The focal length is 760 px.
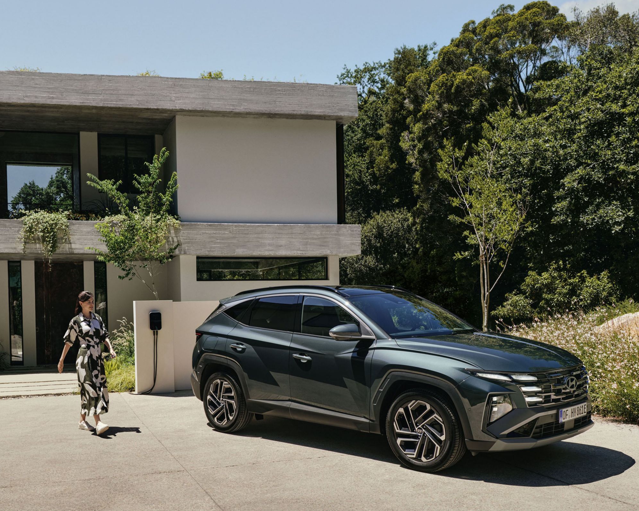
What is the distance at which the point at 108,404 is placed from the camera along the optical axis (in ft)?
35.3

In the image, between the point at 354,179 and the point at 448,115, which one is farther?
the point at 354,179

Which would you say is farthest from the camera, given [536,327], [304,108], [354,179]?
[354,179]

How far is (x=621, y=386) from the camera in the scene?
31.9ft

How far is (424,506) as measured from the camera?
602 centimetres

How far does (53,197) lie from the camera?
19.8m

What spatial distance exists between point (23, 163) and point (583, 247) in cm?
1814

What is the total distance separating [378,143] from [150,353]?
91.7 feet

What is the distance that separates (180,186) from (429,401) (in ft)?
37.8

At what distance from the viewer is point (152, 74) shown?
19.1 metres

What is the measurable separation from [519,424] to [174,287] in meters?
12.7

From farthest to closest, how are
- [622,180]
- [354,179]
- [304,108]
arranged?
1. [354,179]
2. [622,180]
3. [304,108]

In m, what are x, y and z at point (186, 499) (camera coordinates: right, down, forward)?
(-1.14, 2.09, 6.47)

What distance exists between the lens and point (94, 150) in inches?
789

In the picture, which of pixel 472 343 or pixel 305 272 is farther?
pixel 305 272

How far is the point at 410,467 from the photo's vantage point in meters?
7.24

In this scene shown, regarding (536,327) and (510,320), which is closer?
(536,327)

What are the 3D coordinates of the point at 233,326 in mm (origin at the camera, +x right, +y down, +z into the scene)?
(-1068, 884, 9492)

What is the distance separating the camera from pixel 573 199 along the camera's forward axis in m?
24.5

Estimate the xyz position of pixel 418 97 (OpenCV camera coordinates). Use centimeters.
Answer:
(460, -734, 3516)

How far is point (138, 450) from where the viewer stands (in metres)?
8.78

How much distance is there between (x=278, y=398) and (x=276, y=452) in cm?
63

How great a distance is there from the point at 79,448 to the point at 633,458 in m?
6.18
